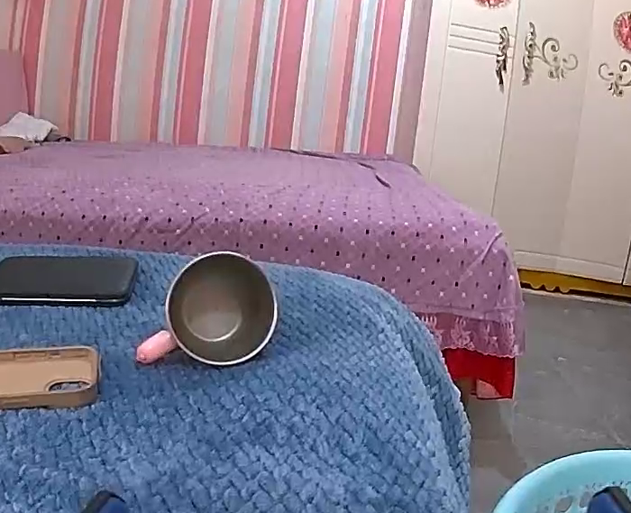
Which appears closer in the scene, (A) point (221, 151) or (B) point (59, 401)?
(B) point (59, 401)

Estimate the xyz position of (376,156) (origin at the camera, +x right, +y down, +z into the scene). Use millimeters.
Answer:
(316, -535, 2916)

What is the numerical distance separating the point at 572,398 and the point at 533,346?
1.244 ft

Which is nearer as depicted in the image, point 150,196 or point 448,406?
point 448,406

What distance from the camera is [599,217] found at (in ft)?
8.203

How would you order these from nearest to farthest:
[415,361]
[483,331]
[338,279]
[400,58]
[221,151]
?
1. [415,361]
2. [338,279]
3. [483,331]
4. [221,151]
5. [400,58]

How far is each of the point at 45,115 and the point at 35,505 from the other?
10.764 feet

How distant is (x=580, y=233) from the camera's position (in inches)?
99.38

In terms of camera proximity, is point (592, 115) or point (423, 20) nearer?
point (592, 115)

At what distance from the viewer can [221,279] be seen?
0.411 metres

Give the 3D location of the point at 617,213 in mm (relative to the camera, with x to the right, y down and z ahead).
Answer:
(1493, -255, 2489)

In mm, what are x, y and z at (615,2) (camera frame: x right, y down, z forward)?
(1429, -1312, 2255)

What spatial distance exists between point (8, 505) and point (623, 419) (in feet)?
5.168

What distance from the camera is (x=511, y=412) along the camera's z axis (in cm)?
136.8

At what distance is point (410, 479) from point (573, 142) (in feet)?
8.321

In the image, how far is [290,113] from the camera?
3015 millimetres

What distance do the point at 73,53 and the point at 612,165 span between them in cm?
299.3

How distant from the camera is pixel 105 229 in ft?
3.660

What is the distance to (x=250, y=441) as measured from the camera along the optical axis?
0.994ft

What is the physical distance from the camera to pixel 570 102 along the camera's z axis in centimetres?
237.9

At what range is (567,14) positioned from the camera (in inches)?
89.93

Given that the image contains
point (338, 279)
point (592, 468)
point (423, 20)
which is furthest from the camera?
point (423, 20)

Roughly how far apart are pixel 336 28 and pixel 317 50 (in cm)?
16.6
